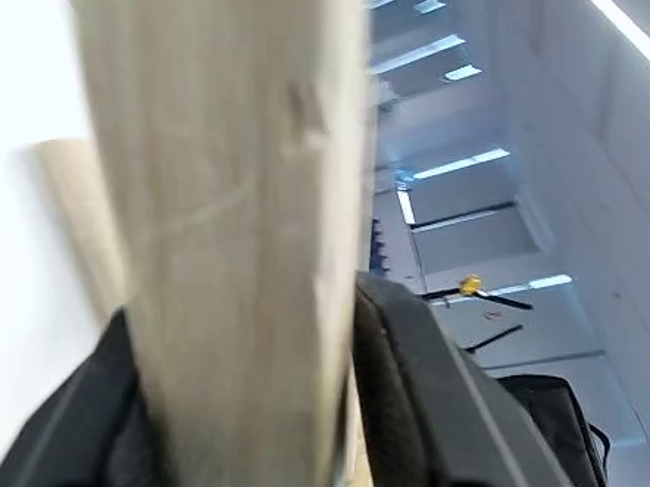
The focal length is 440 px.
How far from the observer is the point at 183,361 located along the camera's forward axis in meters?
0.06

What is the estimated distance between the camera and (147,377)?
0.06 m

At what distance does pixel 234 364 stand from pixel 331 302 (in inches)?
0.57

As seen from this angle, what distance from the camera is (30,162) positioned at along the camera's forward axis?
0.23m

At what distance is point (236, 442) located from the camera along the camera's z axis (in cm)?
5.8

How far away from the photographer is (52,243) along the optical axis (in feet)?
0.74

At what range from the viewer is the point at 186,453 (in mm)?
60

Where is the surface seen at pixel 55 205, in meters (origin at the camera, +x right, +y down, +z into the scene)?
(-0.142, -0.020, 0.233)

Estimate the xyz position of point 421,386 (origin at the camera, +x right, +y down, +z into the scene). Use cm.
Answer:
(1.3, 1.9, 5.8)

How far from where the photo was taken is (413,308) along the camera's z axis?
0.07 metres

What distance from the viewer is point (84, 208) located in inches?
8.89

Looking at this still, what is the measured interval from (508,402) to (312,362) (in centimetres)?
2.7

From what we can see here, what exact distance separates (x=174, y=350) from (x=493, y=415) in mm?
41

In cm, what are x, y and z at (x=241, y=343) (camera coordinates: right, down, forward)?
(-1.0, 1.2, 5.3)

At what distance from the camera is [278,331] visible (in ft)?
0.17
